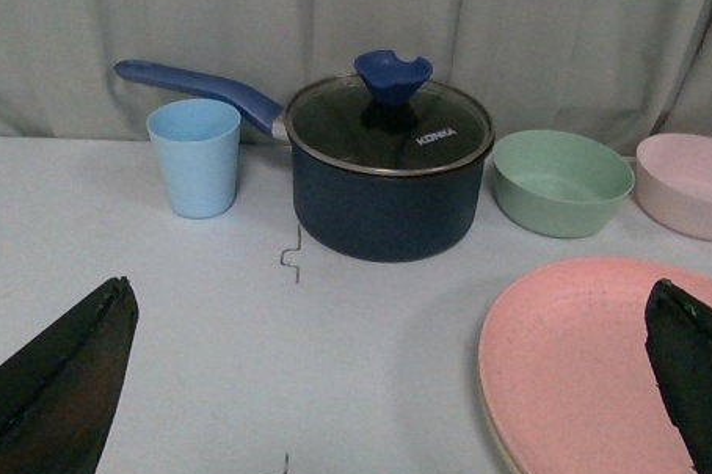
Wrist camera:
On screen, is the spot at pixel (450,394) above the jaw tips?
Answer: no
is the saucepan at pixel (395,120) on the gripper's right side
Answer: yes
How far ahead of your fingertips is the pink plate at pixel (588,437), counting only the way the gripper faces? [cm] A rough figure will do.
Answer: about 15 cm
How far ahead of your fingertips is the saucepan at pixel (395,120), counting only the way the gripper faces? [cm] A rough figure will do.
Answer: about 37 cm
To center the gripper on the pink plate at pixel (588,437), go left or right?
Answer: right
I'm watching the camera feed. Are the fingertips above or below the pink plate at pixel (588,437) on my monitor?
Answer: above
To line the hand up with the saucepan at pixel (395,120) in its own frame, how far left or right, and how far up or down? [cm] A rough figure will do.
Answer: right 5 cm / down 16 cm
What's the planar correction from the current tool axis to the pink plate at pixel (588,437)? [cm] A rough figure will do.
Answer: right 15 cm / down 25 cm
